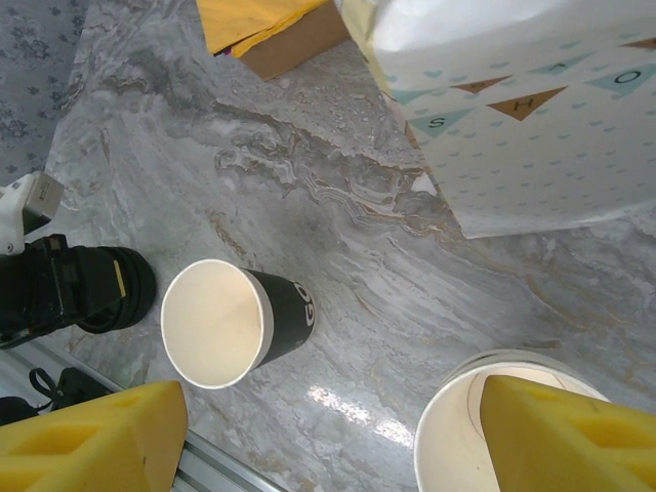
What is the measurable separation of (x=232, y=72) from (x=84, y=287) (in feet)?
0.87

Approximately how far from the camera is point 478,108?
100 mm

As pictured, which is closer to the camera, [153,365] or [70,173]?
[153,365]

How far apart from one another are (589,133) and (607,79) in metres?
0.04

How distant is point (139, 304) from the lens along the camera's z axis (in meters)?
0.41

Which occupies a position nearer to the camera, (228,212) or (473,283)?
(473,283)

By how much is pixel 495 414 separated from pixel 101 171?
1.779ft

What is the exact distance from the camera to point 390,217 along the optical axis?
1.115 ft

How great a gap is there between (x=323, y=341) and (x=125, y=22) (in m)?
0.48

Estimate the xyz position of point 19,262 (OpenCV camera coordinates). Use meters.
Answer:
(-0.215, 0.011, 0.275)

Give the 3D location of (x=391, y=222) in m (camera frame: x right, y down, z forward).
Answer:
(0.052, -0.020, 0.339)

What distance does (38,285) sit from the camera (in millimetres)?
280

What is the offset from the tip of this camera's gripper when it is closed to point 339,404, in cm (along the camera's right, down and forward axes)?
(0.8, 10.0, 24.9)

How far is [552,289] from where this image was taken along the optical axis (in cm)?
28.4

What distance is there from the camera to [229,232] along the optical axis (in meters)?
0.41

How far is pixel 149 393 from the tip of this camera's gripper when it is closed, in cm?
4.0

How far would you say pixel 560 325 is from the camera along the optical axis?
11.03 inches

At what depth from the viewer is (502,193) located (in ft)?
0.57

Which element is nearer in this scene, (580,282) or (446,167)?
(446,167)

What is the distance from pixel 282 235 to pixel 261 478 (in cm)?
22.5

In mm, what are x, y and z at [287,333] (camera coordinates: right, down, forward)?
(-31, 64, 295)

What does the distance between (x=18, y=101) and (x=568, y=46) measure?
0.70 meters

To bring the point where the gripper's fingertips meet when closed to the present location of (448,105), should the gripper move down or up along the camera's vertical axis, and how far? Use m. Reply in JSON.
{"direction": "up", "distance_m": 0.070}

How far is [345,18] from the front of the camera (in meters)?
0.08

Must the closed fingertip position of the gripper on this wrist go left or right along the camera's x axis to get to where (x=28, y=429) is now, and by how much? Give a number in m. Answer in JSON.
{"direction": "left", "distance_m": 0.053}

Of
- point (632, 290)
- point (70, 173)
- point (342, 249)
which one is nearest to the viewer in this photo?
point (632, 290)

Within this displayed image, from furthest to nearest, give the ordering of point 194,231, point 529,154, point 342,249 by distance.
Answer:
point 194,231
point 342,249
point 529,154
